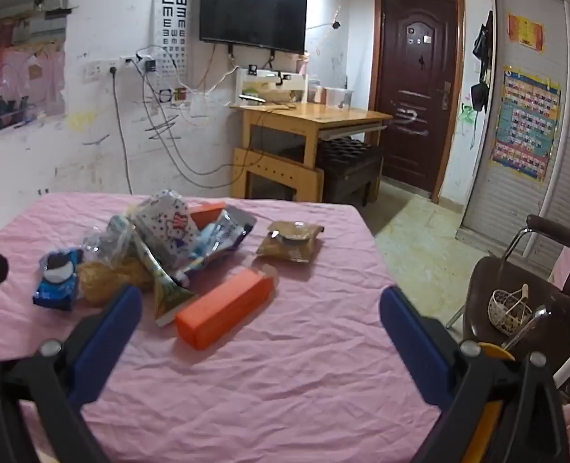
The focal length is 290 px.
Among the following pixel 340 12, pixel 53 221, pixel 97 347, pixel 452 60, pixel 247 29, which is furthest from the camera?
pixel 340 12

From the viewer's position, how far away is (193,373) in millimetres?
188

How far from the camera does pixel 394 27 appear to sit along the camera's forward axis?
208.8cm

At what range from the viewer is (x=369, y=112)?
2003 mm

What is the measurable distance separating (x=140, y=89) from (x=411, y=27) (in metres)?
2.438

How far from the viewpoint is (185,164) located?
1570mm

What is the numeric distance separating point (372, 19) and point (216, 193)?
2.271 m

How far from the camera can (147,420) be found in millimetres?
145

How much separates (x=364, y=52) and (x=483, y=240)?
2.033 metres

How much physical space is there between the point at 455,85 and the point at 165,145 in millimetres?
2401

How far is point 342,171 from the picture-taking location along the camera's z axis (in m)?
1.561

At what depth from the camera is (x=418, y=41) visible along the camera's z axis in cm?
202.3

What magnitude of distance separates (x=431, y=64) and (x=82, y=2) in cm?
268.6

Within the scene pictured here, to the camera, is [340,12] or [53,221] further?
[340,12]

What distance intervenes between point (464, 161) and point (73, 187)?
292.3 cm

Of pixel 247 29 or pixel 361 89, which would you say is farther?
pixel 361 89

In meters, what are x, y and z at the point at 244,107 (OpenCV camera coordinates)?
(-0.234, -0.740, 1.580)

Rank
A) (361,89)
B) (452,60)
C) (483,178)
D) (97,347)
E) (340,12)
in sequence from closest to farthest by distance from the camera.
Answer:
(97,347) → (483,178) → (452,60) → (340,12) → (361,89)

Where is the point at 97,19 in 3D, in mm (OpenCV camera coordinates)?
(-836, -957, 815)

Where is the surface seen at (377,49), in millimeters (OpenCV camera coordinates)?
(941, -1728, 2268)

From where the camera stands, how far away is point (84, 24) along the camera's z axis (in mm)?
780

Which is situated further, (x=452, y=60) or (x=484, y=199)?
(x=452, y=60)

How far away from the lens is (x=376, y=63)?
234.3 centimetres
